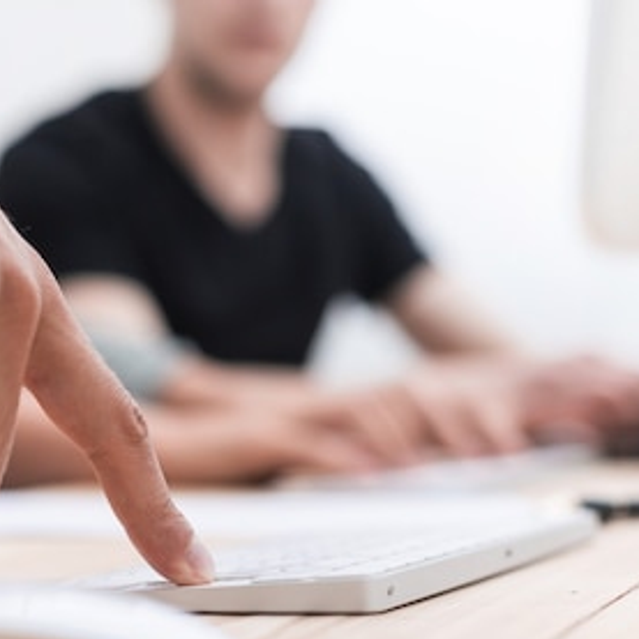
Question: is the point at x=93, y=624 more distant from the lens than the white keyboard at x=361, y=566
Write 1 for yes and 0 for no.
Answer: 0

Question: how far is it the white keyboard at x=361, y=566 to the point at x=128, y=633
I need it in m.
Answer: Estimated: 0.161 meters.

Question: Please estimate how far the point at x=12, y=628 lies from the point at x=93, y=624. I need it in m.
Answer: Straight line: 0.018 meters.

Question: Depth of the point at x=12, y=628 from the viewer? I need it in m.
Answer: The point at x=12, y=628 sits about 0.571 meters away.

